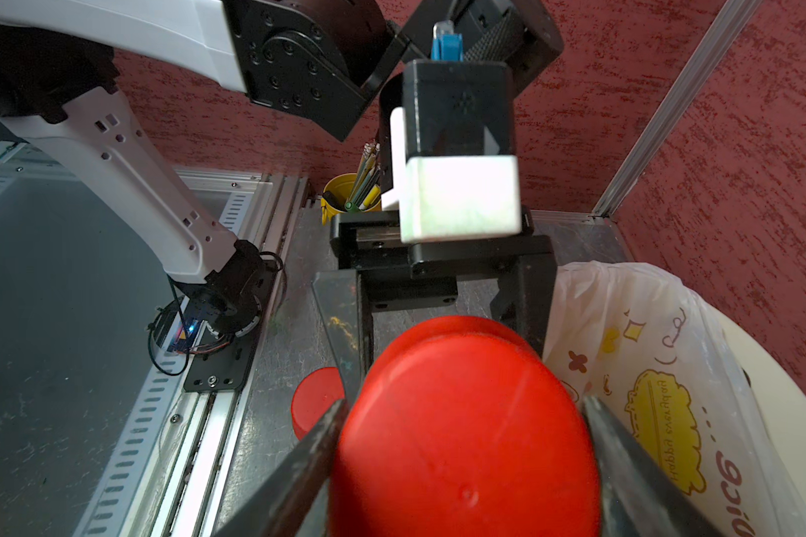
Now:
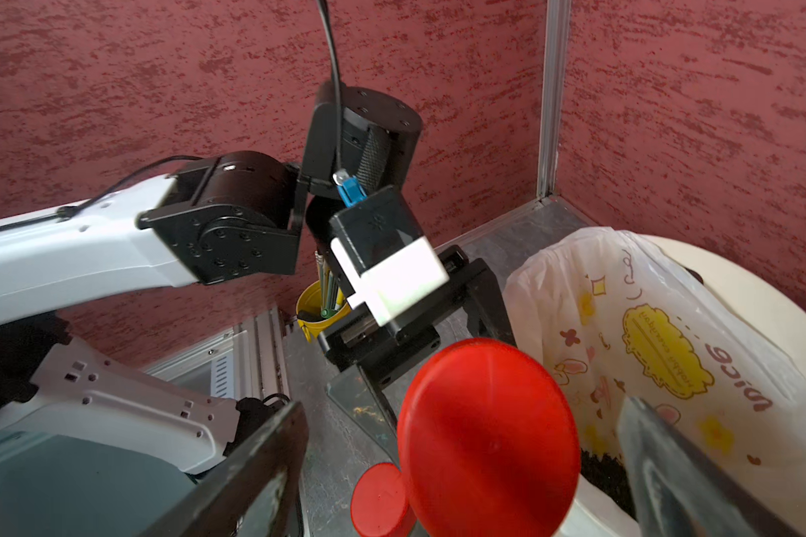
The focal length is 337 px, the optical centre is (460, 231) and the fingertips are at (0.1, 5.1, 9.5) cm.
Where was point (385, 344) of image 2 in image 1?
[397, 269]
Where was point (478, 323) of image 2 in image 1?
[508, 308]
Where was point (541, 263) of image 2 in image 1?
[591, 273]
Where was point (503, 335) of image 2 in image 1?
[532, 339]
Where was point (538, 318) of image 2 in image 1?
[560, 327]
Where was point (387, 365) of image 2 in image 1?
[389, 290]
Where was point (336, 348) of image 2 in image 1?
[345, 241]
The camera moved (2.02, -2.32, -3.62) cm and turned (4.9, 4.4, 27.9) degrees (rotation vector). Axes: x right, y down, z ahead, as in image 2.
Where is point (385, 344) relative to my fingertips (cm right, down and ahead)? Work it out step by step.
Match in image 1: (397, 269)
Lens distortion: small, but non-square pixels can throw off triangulation
Depth ≈ 20.8 cm
Right of the camera ≈ -4.6 cm
Down from the camera ≈ 6.5 cm
Offset = (right, down, depth) − fingertips = (-4.6, 6.5, 20.8) − (0.1, 5.1, 9.5) = (-4.7, 1.4, 11.3) cm
Would closing now pinch that exact spot? no
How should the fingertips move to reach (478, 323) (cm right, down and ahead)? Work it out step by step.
Match in image 1: (508, 308)
Lens distortion: small
Without the rotation = (508, 308) rotated by (-4.9, -4.4, -27.9) degrees = (521, 311)
Shift in x = 521 − 478 = 43 px
Pixels from centre = 521 − 460 = 61 px
Depth = (focal length × move right − pixels from centre × move ahead) / shift = (337 × 2.02 − 61 × (-3.62)) / 43 = (680.74 − (-220.82)) / 43 = 901.56 / 43 = 21.0 cm
Right of the camera ≈ 1.2 cm
Down from the camera ≈ 5.4 cm
Offset = (right, down, depth) − fingertips = (1.2, 5.4, 21.0) − (0.1, 5.1, 9.5) = (1.1, 0.3, 11.5) cm
Would closing now pinch that exact spot? no
